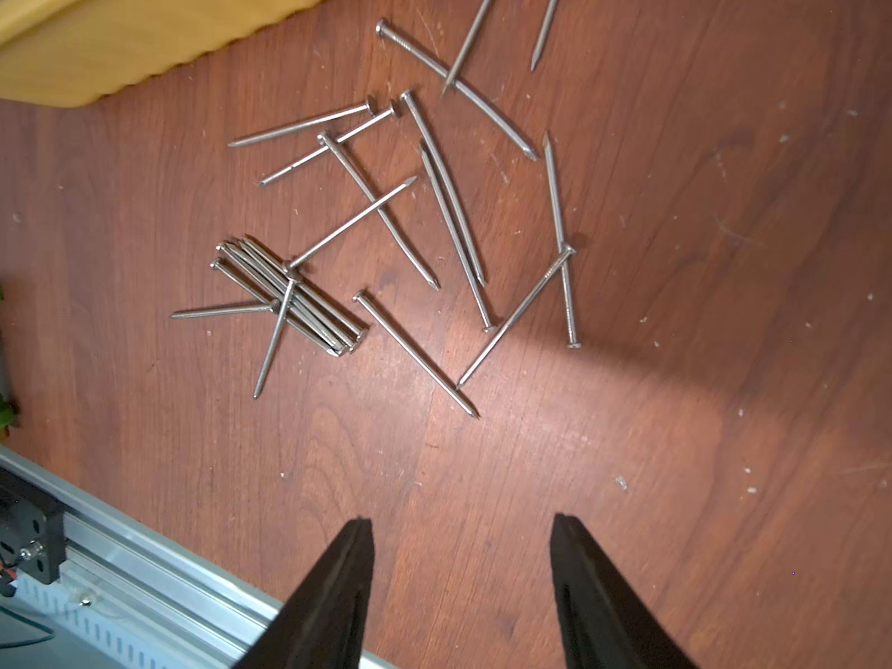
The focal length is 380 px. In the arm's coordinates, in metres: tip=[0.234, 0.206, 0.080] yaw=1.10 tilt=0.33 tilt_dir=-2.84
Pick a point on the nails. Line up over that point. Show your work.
Nails: at (301, 301)
Where the gripper would land: (505, 415)
Offset right in the picture ≈ -0.093 m
Offset up in the picture ≈ 0.042 m
Picture right, in the arm's axes = (cos(yaw), sin(yaw)) = (cos(1.10), sin(1.10)) = (0.454, 0.891)
Picture up, in the arm's axes = (-sin(yaw), cos(yaw)) = (-0.891, 0.454)
Move = offset right × picture right + offset up × picture up = -0.093 × (0.454, 0.891) + 0.042 × (-0.891, 0.454) = (-0.080, -0.064) m
Goal = tip + move = (0.234, 0.206) + (-0.080, -0.064) = (0.154, 0.142) m
Distance to move = √((-0.080)² + (-0.064)²) = 0.102 m
Lined up already (within 0.02 m)? 0.102 ≥ 0.02, so no
